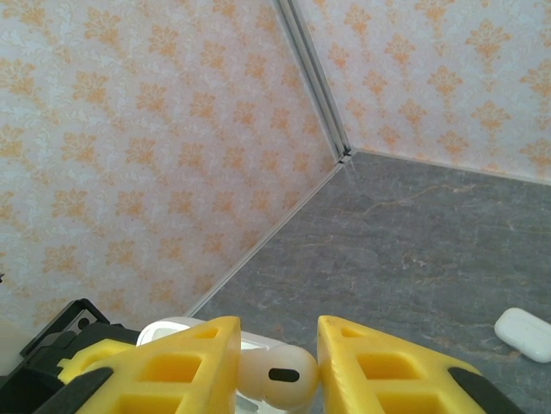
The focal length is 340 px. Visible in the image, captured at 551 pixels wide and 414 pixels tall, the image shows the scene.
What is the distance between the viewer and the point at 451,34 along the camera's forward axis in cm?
50.2

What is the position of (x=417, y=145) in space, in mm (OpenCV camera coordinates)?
(288, -122, 699)

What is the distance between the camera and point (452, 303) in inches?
17.64

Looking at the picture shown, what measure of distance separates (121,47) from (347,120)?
0.498 meters

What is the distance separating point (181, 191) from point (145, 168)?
8.3 cm

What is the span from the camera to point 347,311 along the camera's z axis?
0.506 meters

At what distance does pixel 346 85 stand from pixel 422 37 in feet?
0.698

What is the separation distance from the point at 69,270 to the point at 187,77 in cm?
39.5

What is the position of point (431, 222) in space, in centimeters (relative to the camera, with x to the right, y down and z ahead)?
(25.6, 3.1, 56.1)

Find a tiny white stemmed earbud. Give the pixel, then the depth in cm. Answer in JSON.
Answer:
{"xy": [277, 371], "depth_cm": 9.1}

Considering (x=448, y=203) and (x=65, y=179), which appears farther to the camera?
(x=448, y=203)

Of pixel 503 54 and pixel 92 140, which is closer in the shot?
pixel 503 54

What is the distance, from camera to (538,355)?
356 millimetres

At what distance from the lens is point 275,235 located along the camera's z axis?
2.339 feet

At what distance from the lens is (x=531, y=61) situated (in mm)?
451

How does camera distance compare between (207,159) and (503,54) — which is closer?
(503,54)

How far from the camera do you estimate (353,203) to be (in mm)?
682

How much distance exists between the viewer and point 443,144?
2.122 feet
